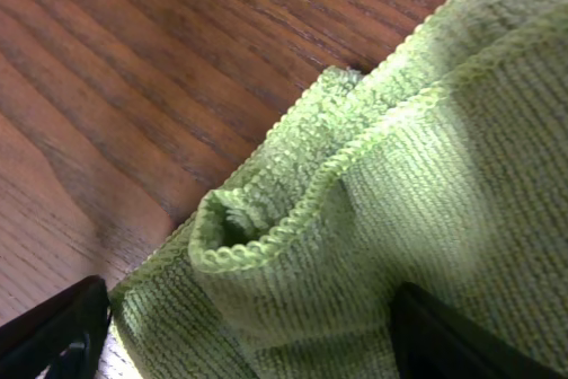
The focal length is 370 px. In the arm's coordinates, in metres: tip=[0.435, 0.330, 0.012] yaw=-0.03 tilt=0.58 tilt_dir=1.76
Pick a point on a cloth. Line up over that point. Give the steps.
Cloth: at (432, 142)
Spot straight below the gripper: (247, 308)
Error right in the image ≈ 0.046 m
Error up in the image ≈ 0.041 m
Image right, in the arm's axes = (cos(yaw), sin(yaw)) = (cos(-0.03), sin(-0.03)) = (1.000, -0.030)
Image up, in the arm's axes = (-sin(yaw), cos(yaw)) = (0.030, 1.000)
Move = error right * image right + error up * image up = 0.046 * (1.000, -0.030) + 0.041 * (0.030, 1.000) = (0.047, 0.040) m
Target = tip + move = (0.435, 0.330) + (0.047, 0.040) = (0.482, 0.370) m
Distance to move = sqrt(0.047^2 + 0.040^2) = 0.062 m
Lined up to begin with (within 0.02 m)? 0.062 >= 0.02, so no
